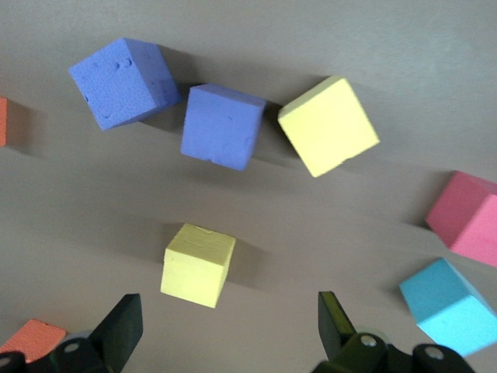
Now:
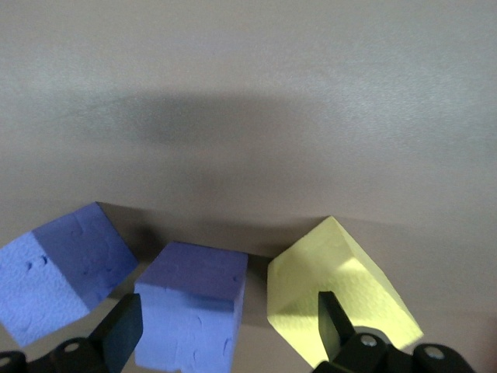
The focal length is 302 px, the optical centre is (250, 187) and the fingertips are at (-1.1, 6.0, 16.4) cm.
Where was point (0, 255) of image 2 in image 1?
[98, 55]
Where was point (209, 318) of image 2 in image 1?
[238, 119]
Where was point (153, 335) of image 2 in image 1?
[196, 130]
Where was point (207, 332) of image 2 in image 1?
[235, 131]
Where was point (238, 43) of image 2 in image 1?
out of view
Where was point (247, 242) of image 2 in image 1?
[267, 90]
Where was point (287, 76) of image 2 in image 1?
out of view
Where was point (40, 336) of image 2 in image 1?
[117, 123]
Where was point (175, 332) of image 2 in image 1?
[212, 129]
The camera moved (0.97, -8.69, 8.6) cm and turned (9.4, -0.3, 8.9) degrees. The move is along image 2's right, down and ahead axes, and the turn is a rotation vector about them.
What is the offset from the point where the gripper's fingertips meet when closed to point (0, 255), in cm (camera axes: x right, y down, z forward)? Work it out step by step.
Same point in image 1: (98, 55)
Lens distortion: small
With the camera's turn undone = (98, 55) rotated by (-9.4, 0.3, -8.9) degrees = (93, 134)
Disparity in y = 134 - 255 = -121 px
Pixels from centre = 134 - 187 = -53 px
Depth = (focal length * move down - pixels from centre * move ahead) / disparity = (302 * (-8.69) - (-53) * 8.6) / (-121) = (-2624.38 - (-455.8)) / (-121) = -2168.58 / (-121) = 17.9 cm
Right of the camera ~ -15.0 cm
Down from the camera ~ 4.1 cm
Offset = (right, down, depth) - fingertips = (-15.0, 4.1, 17.9) - (-1.1, 6.0, 16.4) = (-13.9, -1.9, 1.5) cm
Between the fingers? no
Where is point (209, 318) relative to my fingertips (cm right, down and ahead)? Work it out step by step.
Same point in image 1: (238, 119)
Lens distortion: small
With the camera's turn undone = (238, 119) rotated by (-9.4, 0.3, -8.9) degrees = (233, 172)
Disparity in y = 172 - 318 = -146 px
Pixels from centre = 172 - 187 = -15 px
Depth = (focal length * move down - pixels from centre * move ahead) / disparity = (302 * (-8.69) - (-15) * 8.6) / (-146) = (-2624.38 - (-129)) / (-146) = -2495.38 / (-146) = 17.1 cm
Right of the camera = (x - centre x) * depth / focal length = (209 - 250) * 17.1 / 302 = -2.3 cm
Down from the camera = (y - centre y) * depth / focal length = (318 - 187) * 17.1 / 302 = 7.4 cm
Offset = (right, down, depth) - fingertips = (-2.3, 7.4, 17.1) - (-1.1, 6.0, 16.4) = (-1.2, 1.4, 0.7) cm
Between the fingers? maybe
